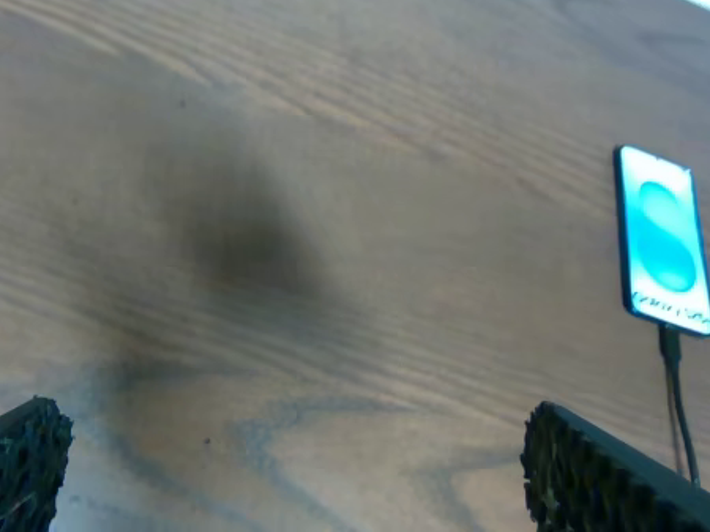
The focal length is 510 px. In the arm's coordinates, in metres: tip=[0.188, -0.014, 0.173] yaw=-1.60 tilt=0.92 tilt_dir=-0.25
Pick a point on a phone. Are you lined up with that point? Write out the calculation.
Phone: at (666, 281)
Where the gripper would land, going straight down: (190, 464)
Error right in the image ≈ 0.345 m
Error up in the image ≈ 0.135 m
Image right, in the arm's axes = (cos(yaw), sin(yaw)) = (cos(-1.60), sin(-1.60)) = (-0.029, -1.000)
Image up, in the arm's axes = (-sin(yaw), cos(yaw)) = (1.000, -0.029)
Move = error right × image right + error up × image up = 0.345 × (-0.029, -1.000) + 0.135 × (1.000, -0.029) = (0.125, -0.349) m
Target = tip + move = (0.188, -0.014) + (0.125, -0.349) = (0.313, -0.363) m
Distance to move = √(0.125² + (-0.349)²) = 0.371 m
Lined up (within 0.02 m)? 0.371 ≥ 0.02, so no
